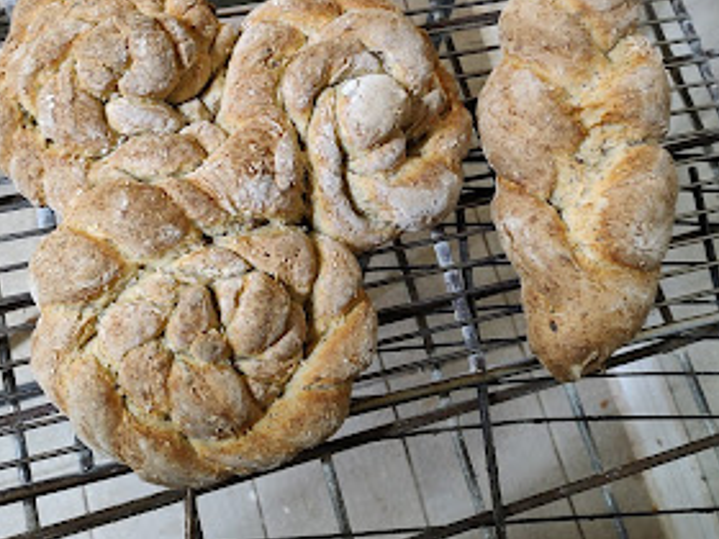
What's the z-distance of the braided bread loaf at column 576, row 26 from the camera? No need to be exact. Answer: About 68 centimeters
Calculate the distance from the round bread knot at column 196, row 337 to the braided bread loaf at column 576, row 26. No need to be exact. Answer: About 23 centimeters
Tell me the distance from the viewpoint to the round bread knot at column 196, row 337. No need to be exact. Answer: About 59 centimeters
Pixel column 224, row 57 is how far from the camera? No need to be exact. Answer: About 67 centimeters
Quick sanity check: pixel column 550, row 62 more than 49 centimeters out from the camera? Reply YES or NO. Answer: YES
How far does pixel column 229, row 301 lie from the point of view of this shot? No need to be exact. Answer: About 60 centimeters
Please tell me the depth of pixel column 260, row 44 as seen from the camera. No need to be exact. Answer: About 66 centimeters
